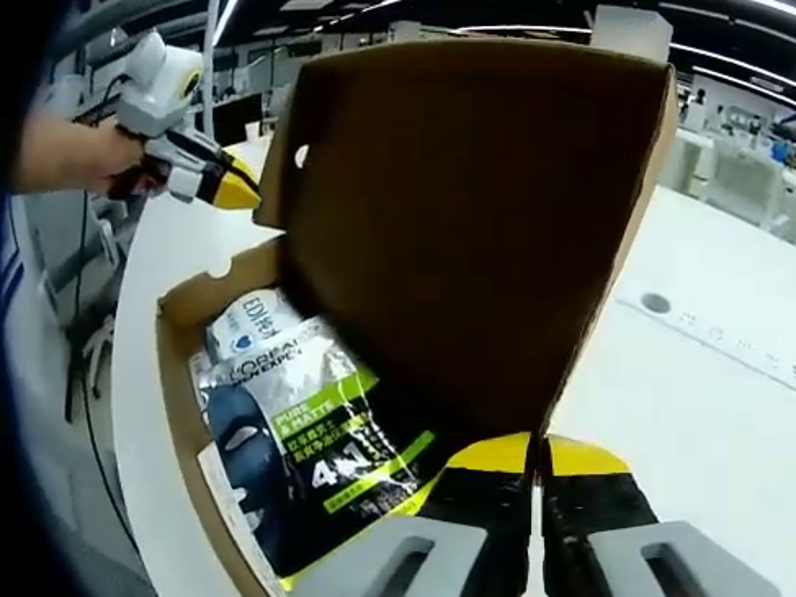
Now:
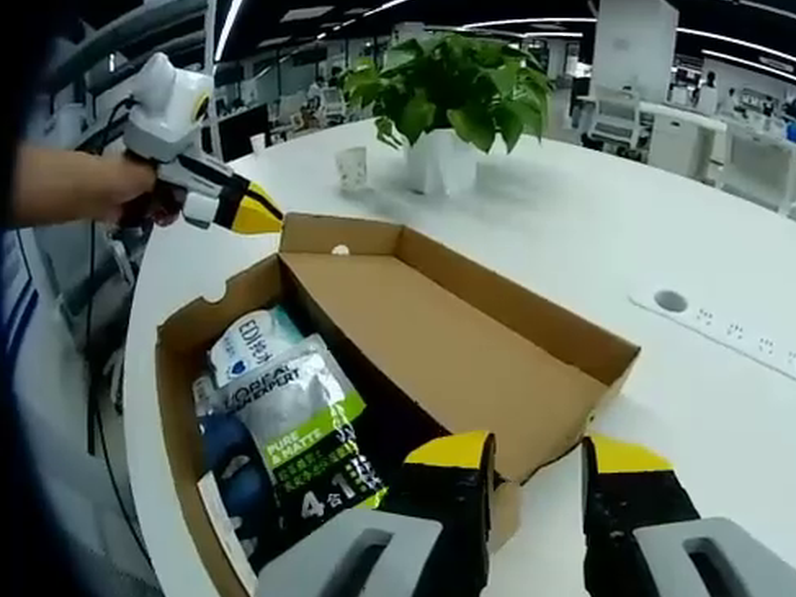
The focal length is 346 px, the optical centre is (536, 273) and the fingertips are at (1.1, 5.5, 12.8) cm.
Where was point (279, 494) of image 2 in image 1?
[288, 463]
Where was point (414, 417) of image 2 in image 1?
[428, 390]
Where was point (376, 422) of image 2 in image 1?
[390, 395]
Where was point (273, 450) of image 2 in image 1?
[282, 421]
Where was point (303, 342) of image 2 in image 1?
[310, 320]
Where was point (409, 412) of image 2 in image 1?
[424, 385]
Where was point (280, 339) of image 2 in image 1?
[286, 316]
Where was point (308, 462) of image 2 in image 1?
[319, 432]
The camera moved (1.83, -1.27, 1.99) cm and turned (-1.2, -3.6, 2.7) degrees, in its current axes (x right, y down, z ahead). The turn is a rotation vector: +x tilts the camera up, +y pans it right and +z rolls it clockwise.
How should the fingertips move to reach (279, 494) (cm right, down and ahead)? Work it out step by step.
Same point in image 1: (288, 463)
Lens distortion: too large to triangulate
Depth by eye ≈ 11.3 cm
Right of the camera ≈ -13.3 cm
Down from the camera ≈ 11.4 cm
Offset = (right, down, depth) - fingertips = (-13.3, 11.4, 11.3) - (1.1, 5.5, 12.8) = (-14.4, 5.9, -1.5) cm
Would the fingertips close on that exact spot? no
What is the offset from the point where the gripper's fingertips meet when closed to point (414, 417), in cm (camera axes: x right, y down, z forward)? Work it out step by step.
Same point in image 1: (428, 390)
Lens distortion: too large to triangulate
Depth by eye ≈ 16.2 cm
Right of the camera ≈ -6.4 cm
Down from the camera ≈ 7.6 cm
Offset = (right, down, depth) - fingertips = (-6.4, 7.6, 16.2) - (1.1, 5.5, 12.8) = (-7.5, 2.1, 3.4) cm
Would the fingertips close on that exact spot? no
